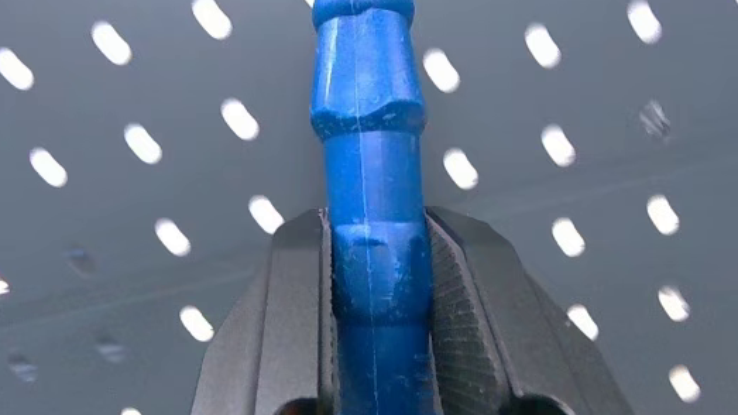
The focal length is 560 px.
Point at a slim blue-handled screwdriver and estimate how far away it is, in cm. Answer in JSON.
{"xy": [367, 112], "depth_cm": 8.8}
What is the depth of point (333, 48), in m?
0.094
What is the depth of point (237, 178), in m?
0.133
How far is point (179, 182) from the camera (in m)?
0.134
